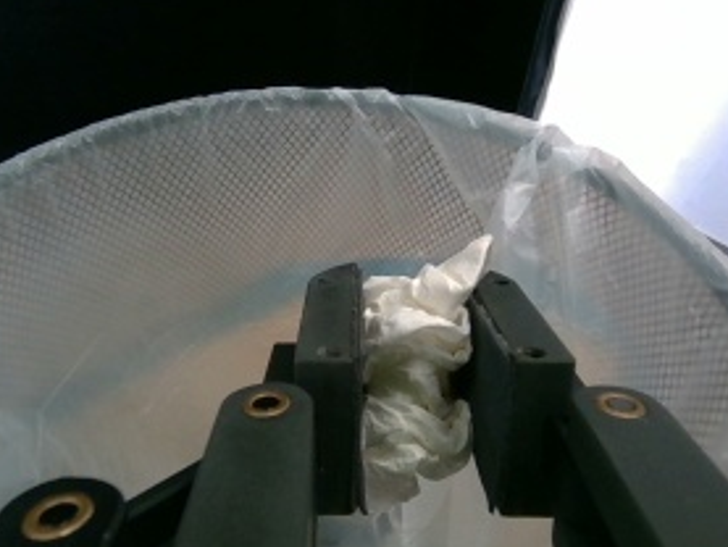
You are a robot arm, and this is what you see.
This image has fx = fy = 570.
| can see the crumpled white tissue | Yes |
| point x=119, y=345 observed depth | 9.1 in |
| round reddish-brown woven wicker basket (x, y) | Not in this picture |
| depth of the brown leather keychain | Not visible |
| point x=697, y=374 vs point x=374, y=3 nearer | Point x=697, y=374 |
